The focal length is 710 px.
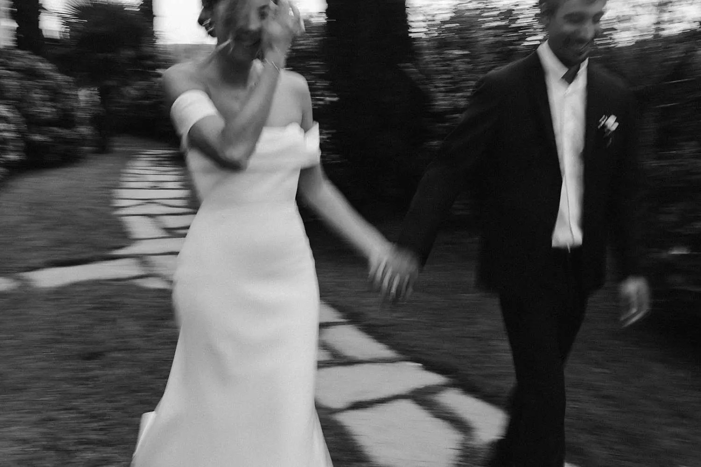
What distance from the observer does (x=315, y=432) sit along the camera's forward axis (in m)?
2.22

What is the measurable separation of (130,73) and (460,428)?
51.7 ft

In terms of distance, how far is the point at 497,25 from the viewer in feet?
21.3

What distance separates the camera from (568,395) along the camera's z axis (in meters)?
3.83

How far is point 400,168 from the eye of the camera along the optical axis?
23.3ft

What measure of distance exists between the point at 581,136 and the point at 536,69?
0.27 m

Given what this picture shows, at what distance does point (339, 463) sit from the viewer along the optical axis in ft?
9.90

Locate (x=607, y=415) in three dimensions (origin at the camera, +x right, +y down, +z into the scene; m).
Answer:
(1.29, 0.92, 3.57)

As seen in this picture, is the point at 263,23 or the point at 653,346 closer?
the point at 263,23

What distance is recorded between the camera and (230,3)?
2.02 meters

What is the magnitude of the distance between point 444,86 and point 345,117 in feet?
3.27

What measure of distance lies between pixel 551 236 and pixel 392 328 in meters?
2.66

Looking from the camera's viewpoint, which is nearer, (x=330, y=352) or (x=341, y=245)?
(x=330, y=352)

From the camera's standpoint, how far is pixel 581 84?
238 centimetres

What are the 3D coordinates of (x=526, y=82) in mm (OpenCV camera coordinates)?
(583, -499, 2344)

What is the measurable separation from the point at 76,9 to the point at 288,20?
55.5ft

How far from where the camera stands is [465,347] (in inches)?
178

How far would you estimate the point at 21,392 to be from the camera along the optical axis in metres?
3.58

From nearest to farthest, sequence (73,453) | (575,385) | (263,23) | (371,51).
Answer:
1. (263,23)
2. (73,453)
3. (575,385)
4. (371,51)

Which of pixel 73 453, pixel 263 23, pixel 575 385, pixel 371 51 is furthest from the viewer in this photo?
pixel 371 51

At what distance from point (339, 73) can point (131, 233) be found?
264 centimetres

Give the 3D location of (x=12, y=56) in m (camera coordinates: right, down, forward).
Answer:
(-4.69, -2.46, 9.85)

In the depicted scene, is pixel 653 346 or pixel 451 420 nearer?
pixel 451 420
